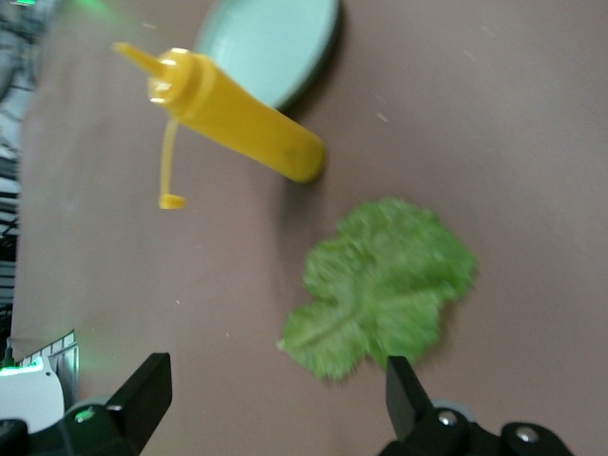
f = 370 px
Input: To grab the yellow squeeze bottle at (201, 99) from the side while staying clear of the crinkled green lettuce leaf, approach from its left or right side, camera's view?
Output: left
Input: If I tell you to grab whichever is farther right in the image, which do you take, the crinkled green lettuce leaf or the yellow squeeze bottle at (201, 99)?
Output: the crinkled green lettuce leaf
